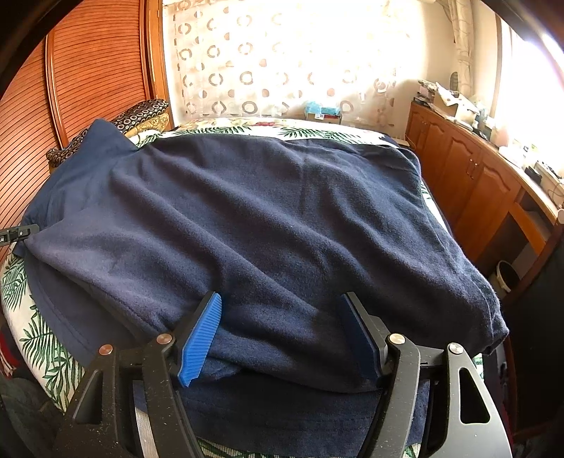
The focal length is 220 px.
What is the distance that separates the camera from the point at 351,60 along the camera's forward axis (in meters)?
1.370

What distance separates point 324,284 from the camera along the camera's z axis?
0.134 meters

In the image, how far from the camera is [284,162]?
0.220 metres

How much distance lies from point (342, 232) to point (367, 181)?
3.08 inches

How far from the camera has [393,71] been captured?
4.416ft

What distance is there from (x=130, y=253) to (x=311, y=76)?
2.110 metres

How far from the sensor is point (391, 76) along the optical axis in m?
1.385

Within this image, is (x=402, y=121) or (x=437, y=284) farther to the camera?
(x=402, y=121)

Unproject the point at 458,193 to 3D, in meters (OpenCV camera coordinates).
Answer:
(1.154, -0.307, 1.051)

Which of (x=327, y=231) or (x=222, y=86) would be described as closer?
(x=327, y=231)

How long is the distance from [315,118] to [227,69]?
1.005 m

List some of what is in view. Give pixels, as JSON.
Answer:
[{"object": "wooden cabinets", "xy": [468, 187]}]

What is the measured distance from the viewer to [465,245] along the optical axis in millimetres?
992

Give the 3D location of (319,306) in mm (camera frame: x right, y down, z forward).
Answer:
(23, 39, 126)

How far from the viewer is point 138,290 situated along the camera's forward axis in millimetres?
116

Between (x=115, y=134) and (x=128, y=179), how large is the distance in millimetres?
165

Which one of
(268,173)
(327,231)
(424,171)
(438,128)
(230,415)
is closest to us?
(230,415)

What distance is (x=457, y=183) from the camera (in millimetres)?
1065
